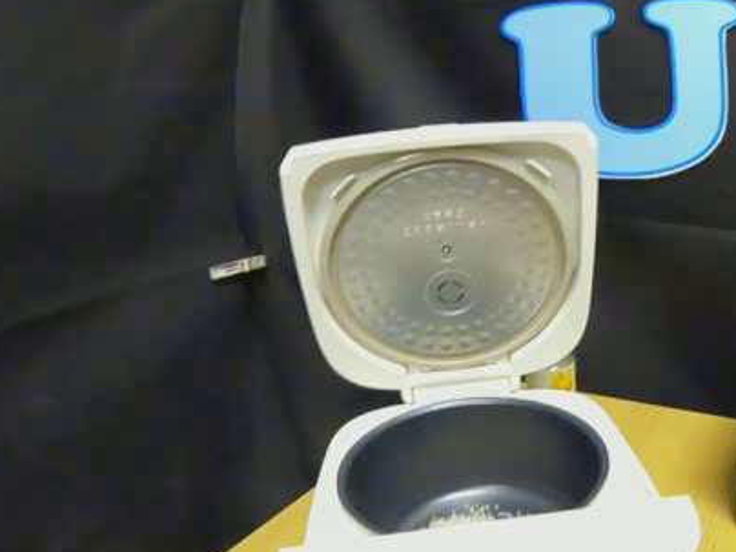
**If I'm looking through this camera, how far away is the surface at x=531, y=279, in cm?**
47.1

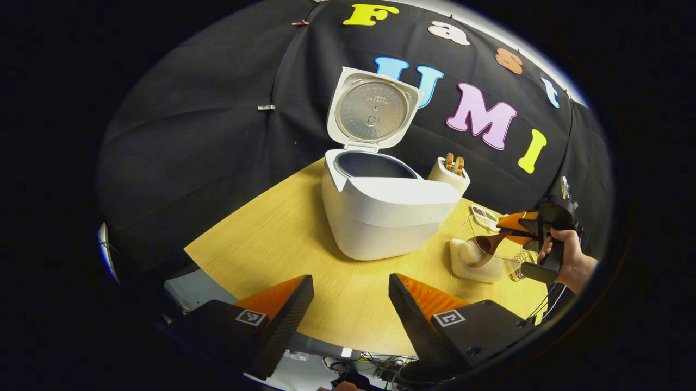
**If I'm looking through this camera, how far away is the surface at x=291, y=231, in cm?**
37.3

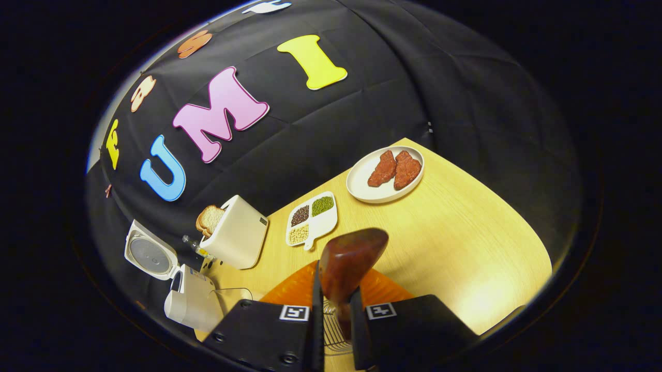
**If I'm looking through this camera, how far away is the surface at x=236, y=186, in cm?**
60.3

